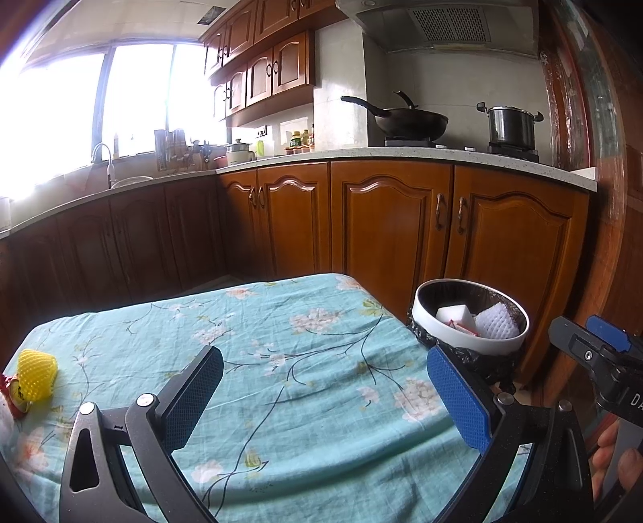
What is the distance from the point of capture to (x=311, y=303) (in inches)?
16.83

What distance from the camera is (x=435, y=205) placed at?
0.691m

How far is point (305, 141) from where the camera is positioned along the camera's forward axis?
1504mm

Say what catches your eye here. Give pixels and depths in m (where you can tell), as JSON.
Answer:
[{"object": "wok", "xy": [406, 121], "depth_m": 0.797}, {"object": "pot", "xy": [510, 127], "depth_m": 0.577}, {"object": "sink", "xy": [121, 182]}, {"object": "white-rimmed trash bin", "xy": [462, 343], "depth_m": 0.270}, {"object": "teal floral cloth", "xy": [281, 362], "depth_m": 0.290}, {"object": "yellow foam net", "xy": [37, 375]}]

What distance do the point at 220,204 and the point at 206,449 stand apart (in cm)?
153.8

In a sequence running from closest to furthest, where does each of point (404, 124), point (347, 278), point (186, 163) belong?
1. point (347, 278)
2. point (404, 124)
3. point (186, 163)

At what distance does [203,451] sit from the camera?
166mm

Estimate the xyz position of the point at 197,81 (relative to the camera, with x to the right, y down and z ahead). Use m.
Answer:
(-1.129, -1.724, 1.543)

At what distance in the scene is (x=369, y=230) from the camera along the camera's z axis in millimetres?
873

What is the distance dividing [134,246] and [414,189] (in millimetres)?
1444

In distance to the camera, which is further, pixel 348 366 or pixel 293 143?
pixel 293 143

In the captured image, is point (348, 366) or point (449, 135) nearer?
point (348, 366)

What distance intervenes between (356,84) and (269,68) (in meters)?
0.685

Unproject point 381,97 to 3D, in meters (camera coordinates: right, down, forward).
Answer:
(0.300, -0.900, 1.029)

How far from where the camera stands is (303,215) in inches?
41.34

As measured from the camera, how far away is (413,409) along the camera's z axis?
0.692ft

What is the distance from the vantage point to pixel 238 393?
0.242 m

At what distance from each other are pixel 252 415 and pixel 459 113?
1.386 m
